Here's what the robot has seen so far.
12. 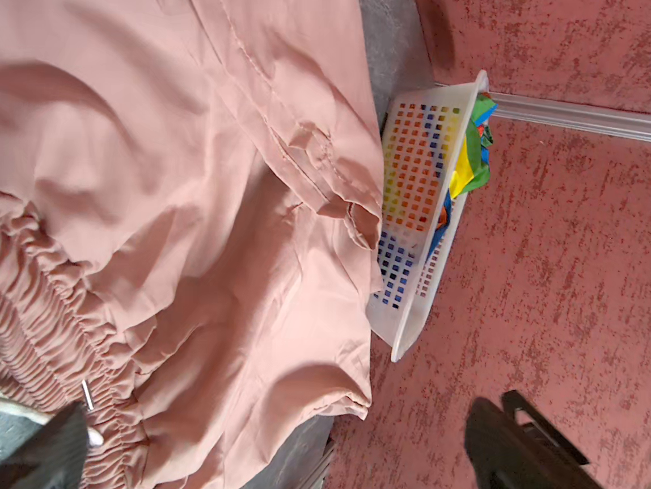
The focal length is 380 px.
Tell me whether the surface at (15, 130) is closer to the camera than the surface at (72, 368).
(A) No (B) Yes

B

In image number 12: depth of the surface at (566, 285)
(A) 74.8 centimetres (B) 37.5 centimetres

A

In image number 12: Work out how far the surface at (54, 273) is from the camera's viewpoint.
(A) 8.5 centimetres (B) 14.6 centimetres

B

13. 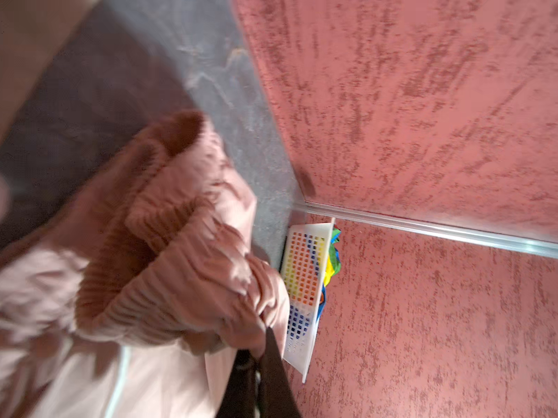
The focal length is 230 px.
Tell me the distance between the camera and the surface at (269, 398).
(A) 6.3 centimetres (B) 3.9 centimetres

A

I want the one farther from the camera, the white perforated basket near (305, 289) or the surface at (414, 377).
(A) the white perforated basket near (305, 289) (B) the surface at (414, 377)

B

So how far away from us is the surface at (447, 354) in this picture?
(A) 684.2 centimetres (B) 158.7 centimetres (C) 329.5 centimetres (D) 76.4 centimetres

D

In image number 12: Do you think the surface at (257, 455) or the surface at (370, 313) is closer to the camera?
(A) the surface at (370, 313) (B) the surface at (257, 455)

B

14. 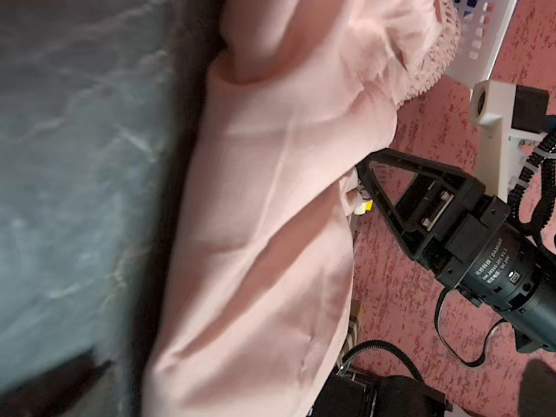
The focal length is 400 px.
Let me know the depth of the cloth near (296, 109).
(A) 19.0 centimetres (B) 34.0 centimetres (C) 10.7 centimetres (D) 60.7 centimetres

C

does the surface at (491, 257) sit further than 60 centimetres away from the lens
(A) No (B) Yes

A

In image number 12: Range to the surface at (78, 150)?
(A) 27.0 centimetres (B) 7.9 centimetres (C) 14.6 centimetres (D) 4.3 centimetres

C

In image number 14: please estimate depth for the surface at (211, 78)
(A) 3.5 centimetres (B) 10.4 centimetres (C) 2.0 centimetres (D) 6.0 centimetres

B

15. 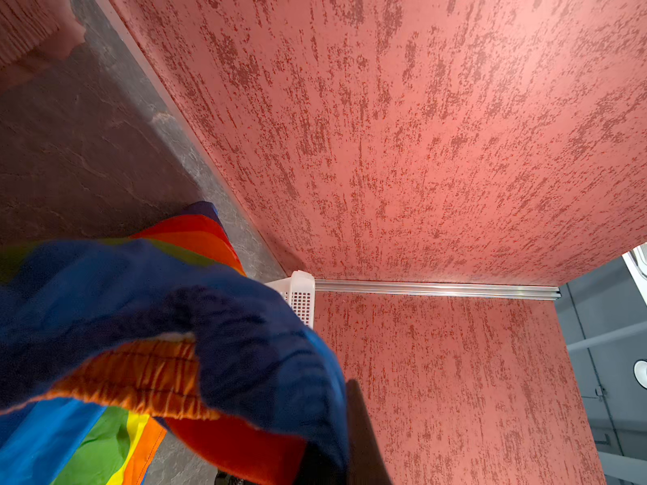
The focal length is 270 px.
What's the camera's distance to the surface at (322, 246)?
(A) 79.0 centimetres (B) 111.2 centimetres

A

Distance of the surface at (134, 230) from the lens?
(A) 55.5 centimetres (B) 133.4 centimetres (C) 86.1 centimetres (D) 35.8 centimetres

D

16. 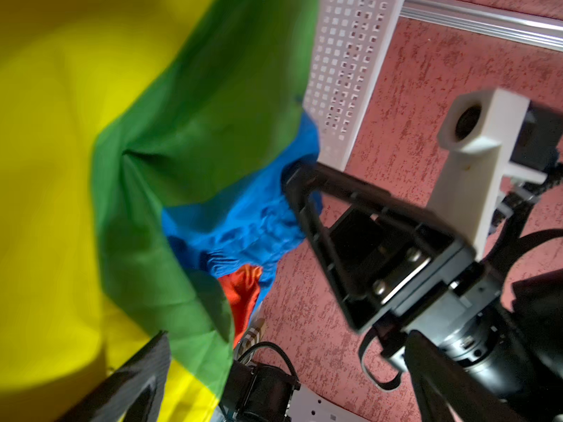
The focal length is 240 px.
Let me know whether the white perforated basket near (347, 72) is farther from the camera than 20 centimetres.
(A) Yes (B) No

A

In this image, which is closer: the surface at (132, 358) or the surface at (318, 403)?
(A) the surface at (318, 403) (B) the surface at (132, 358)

B

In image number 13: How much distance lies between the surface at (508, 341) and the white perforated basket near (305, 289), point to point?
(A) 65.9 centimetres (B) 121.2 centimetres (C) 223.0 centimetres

A

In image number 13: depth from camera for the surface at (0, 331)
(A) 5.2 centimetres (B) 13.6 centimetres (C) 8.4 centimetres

C

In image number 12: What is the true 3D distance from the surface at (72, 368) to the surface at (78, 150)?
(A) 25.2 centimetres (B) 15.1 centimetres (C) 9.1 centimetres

C

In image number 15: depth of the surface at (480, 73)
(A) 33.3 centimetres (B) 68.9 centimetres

A

